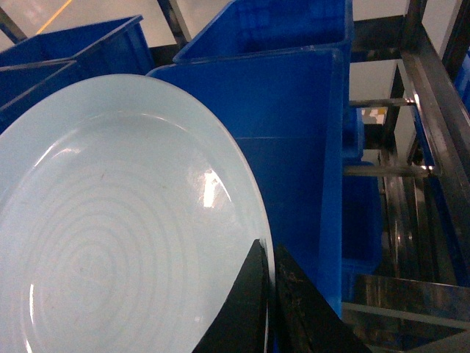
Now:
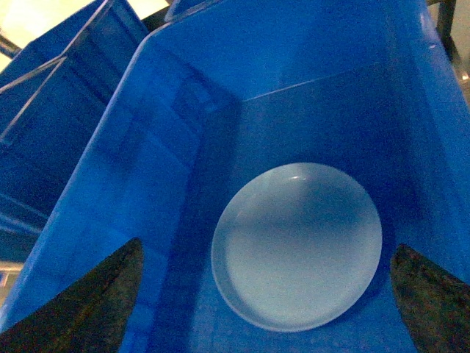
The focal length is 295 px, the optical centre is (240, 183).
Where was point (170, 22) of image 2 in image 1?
[177, 64]
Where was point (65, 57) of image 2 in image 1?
[75, 61]
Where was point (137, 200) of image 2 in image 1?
hidden
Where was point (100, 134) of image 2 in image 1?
hidden
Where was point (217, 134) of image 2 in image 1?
hidden
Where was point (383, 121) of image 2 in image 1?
[318, 181]
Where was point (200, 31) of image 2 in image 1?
[199, 77]
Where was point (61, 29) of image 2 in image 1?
[73, 33]
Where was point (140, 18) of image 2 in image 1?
[148, 46]
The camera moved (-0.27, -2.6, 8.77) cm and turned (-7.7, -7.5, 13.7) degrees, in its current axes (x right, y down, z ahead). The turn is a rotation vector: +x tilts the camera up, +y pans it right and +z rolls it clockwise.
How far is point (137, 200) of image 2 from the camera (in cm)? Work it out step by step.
Same point in image 1: hidden, so can't triangulate
Depth by eye ≈ 36.0 cm
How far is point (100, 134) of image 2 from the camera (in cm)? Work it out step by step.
Same point in image 1: hidden, so can't triangulate
Depth by eye ≈ 32.8 cm
